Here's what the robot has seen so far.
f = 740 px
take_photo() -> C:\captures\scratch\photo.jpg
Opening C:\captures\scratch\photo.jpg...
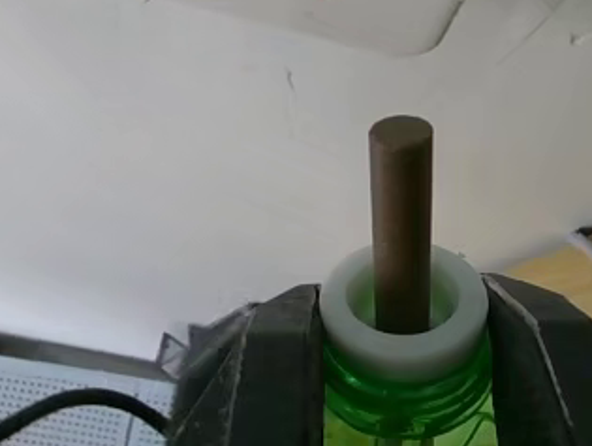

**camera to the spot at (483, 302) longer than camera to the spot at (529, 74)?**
no

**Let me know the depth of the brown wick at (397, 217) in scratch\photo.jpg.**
3.3 inches

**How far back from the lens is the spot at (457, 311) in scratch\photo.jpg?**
3.5 inches

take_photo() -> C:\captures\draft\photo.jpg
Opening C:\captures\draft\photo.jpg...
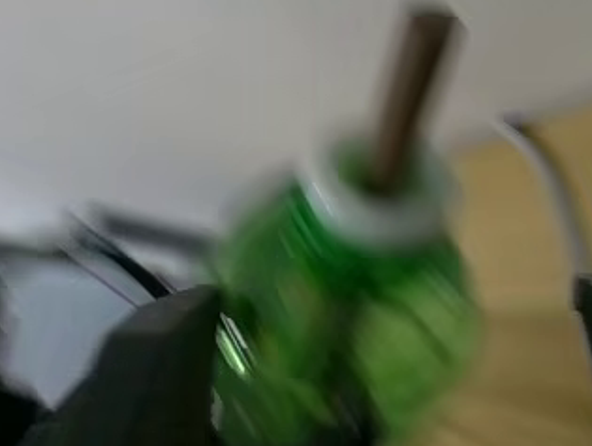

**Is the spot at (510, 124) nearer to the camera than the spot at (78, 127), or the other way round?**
the spot at (510, 124)

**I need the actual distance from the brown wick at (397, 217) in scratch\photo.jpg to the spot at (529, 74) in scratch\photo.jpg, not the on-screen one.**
8.8 inches

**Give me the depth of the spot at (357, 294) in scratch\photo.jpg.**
3.7 inches

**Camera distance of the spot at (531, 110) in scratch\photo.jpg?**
12.4 inches

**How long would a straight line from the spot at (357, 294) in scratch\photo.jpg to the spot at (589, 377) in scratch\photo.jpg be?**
1.3 inches

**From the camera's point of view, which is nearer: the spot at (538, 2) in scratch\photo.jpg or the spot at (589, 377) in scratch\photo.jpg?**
the spot at (589, 377) in scratch\photo.jpg

